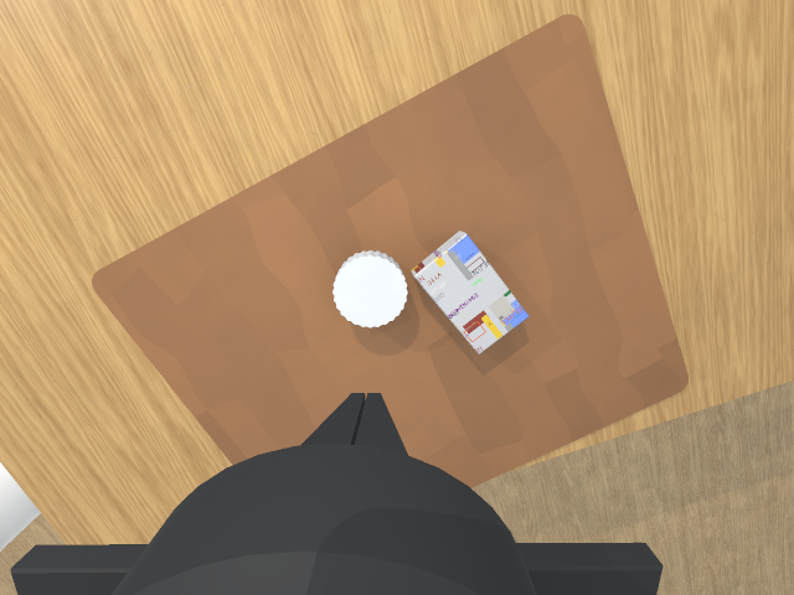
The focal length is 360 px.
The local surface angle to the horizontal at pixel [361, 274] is 0°.
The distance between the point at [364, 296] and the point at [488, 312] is 8 cm.
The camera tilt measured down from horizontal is 74°.
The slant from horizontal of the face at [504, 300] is 0°.
